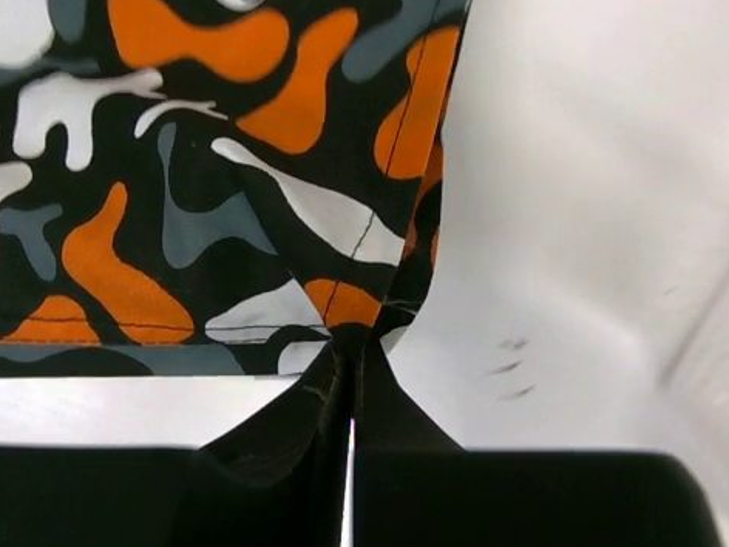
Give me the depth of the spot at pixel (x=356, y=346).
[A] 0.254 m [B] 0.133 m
[B]
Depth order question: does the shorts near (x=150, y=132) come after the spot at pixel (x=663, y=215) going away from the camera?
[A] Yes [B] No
[B]
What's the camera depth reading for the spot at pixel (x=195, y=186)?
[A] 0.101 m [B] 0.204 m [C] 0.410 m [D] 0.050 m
[B]
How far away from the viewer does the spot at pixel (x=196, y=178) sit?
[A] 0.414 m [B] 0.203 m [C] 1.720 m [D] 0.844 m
[B]
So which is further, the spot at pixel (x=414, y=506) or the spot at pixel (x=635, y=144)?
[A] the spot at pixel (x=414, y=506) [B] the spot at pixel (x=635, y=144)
[B]
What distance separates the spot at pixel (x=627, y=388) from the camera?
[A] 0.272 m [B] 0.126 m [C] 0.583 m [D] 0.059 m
[A]
